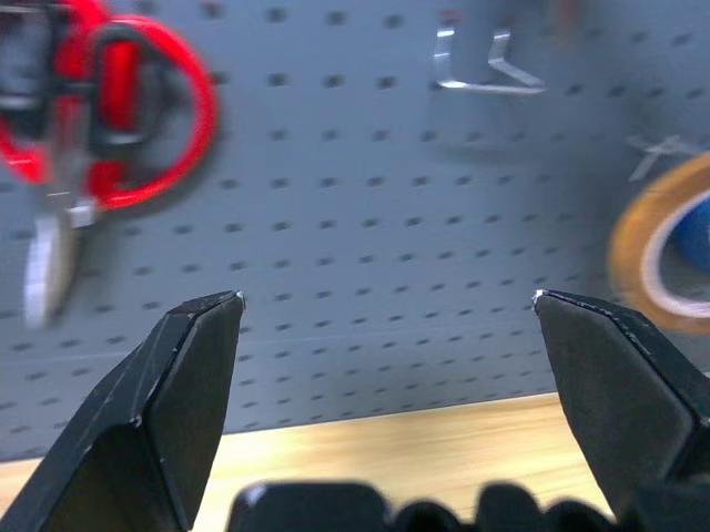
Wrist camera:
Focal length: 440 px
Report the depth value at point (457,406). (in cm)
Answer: ~35.2 cm.
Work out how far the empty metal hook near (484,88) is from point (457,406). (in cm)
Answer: ~24.6 cm.
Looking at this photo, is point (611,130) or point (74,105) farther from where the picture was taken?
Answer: Point (611,130).
